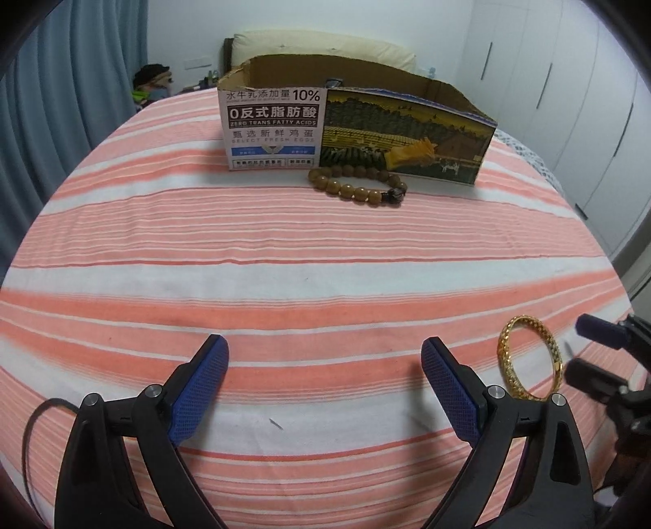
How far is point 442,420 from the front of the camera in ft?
0.325

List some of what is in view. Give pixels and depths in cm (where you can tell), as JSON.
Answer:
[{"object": "printed cardboard box", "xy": [354, 122], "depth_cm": 18.8}, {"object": "bangle", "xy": [529, 358]}, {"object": "brown bead bracelet", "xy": [358, 187]}, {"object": "striped cloth", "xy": [285, 252], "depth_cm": 15.7}]

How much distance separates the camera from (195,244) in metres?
0.154

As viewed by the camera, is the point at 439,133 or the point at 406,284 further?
the point at 439,133

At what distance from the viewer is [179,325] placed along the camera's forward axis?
118 millimetres

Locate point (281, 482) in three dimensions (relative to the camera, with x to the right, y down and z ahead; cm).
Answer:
(-1.8, 9.1, 7.8)

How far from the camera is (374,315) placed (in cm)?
13.5

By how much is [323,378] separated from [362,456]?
0.043 meters

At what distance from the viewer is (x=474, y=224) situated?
200 millimetres

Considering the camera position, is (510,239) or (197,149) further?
(197,149)

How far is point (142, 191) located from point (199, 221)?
0.310 feet

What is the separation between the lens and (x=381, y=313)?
0.448 ft

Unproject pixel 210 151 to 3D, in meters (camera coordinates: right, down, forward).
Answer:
(-0.124, -0.130, 0.235)

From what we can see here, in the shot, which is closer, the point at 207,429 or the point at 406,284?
the point at 207,429

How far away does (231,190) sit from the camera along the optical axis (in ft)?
0.634

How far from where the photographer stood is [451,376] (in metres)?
0.080

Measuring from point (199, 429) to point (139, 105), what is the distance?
7.146 ft

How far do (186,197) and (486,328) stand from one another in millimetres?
247
